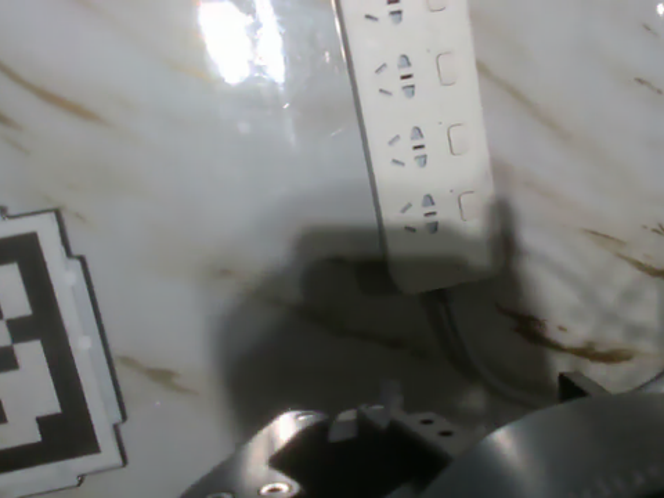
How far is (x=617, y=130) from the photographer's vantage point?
0.414m

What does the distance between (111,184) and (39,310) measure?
3.58 inches

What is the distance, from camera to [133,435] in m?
0.430

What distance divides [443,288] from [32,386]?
0.273 m

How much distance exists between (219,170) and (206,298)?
0.274 ft

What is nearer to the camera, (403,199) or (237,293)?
(403,199)

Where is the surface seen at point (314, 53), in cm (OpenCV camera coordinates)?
(-1.1, -12.2, 39.3)

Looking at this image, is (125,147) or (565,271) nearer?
(125,147)

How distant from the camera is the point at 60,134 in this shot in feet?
1.285

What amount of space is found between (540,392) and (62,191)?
0.347 m

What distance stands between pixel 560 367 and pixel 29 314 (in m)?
0.357

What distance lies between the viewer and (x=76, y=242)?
0.405 metres

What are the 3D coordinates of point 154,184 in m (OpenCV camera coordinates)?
(-0.111, -0.040, 0.401)

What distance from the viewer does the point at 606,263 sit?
43.0 cm

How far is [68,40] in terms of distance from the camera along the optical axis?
38.2 centimetres

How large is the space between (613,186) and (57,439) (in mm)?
407

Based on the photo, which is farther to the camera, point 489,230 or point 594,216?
point 594,216

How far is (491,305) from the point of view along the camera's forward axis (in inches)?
16.93

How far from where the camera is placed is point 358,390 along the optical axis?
434mm

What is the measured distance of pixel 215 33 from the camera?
38.7 centimetres

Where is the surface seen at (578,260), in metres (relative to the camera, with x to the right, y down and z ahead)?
(0.173, 0.008, 0.428)
